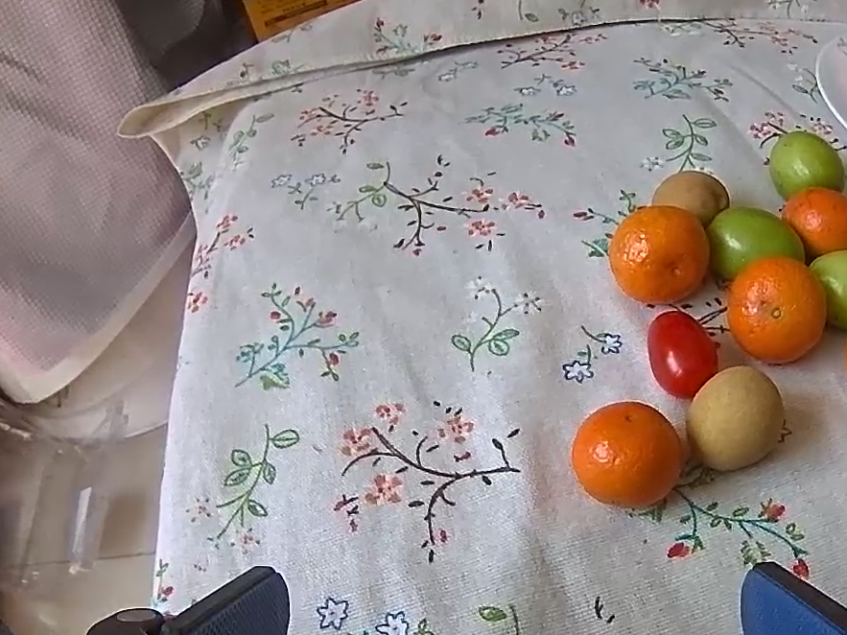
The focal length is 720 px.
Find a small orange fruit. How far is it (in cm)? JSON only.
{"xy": [624, 454], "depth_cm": 18.5}
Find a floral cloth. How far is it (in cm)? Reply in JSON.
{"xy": [411, 180], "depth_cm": 29.2}
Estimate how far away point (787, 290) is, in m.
0.204
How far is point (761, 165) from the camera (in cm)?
28.0
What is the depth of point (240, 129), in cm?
34.1
